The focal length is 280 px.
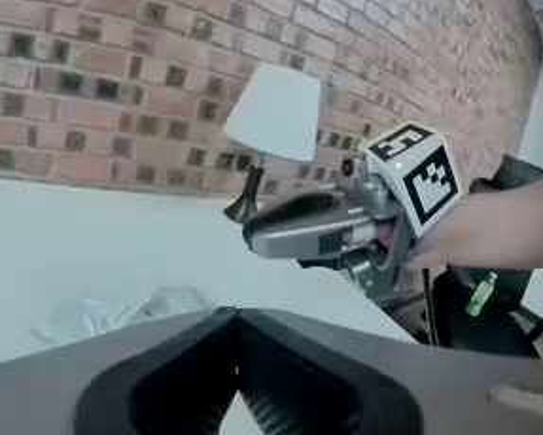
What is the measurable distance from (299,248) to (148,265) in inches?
11.02

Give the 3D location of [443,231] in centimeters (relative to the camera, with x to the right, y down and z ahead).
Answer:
(17.2, 1.8, 27.4)

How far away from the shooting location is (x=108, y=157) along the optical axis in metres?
0.546

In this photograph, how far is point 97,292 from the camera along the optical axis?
335 mm

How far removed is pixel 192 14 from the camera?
0.487 m

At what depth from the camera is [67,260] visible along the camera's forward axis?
0.357 m

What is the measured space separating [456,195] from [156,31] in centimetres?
58.0

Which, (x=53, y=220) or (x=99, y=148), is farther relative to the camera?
(x=99, y=148)

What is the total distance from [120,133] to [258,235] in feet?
1.521

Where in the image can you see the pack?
[123, 313]

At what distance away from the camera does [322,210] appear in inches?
11.34

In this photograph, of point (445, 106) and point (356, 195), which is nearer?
point (356, 195)

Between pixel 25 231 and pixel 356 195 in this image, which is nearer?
pixel 356 195

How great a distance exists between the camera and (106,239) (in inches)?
17.15

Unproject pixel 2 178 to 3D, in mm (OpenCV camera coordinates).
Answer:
(-553, -63, 437)

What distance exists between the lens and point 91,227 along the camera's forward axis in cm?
44.5

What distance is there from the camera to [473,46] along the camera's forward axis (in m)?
1.098

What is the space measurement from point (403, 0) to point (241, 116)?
0.755 meters
